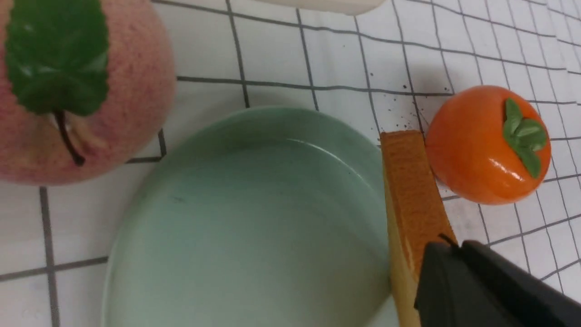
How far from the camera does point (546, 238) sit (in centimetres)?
40.0

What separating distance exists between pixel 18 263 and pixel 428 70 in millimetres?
319

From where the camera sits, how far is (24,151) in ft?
0.378

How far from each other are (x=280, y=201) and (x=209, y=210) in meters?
0.042

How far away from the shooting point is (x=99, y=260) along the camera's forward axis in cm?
16.7

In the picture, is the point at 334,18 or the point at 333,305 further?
the point at 334,18

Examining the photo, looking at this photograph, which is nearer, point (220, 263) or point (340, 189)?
point (220, 263)

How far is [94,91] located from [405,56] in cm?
28.0

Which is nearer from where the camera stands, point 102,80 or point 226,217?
point 102,80

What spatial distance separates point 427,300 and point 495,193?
0.603 ft

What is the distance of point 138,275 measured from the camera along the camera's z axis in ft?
0.561

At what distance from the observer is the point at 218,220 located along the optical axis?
7.83 inches

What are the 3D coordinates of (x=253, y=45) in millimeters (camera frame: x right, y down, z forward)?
(-24, -74, 247)

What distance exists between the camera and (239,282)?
0.198m

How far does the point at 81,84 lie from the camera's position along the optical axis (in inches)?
4.16

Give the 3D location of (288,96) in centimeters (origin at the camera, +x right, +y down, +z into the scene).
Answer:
(-0.3, -4.4, 25.2)

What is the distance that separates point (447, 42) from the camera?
1.257 feet

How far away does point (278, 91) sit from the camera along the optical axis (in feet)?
0.817

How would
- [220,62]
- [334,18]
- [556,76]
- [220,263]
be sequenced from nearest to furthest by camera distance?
[220,263], [220,62], [334,18], [556,76]

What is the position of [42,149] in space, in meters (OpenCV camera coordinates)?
(-0.071, -0.006, 0.117)

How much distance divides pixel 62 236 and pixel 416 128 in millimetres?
253

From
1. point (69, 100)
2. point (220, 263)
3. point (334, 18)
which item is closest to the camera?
point (69, 100)

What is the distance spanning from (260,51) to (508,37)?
349 millimetres
